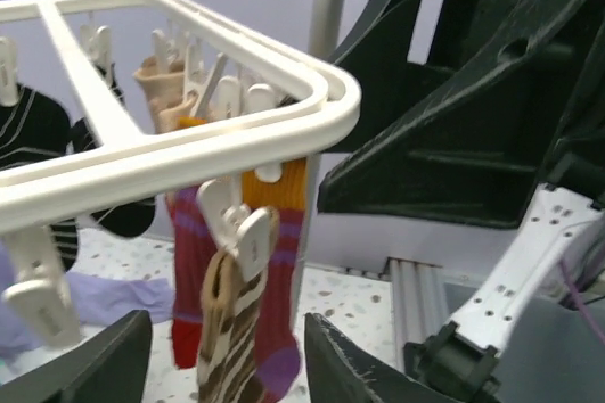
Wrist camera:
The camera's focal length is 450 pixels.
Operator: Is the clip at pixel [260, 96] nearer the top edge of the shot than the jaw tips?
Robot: Yes.
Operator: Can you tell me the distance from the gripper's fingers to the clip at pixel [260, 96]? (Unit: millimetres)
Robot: 100 millimetres.
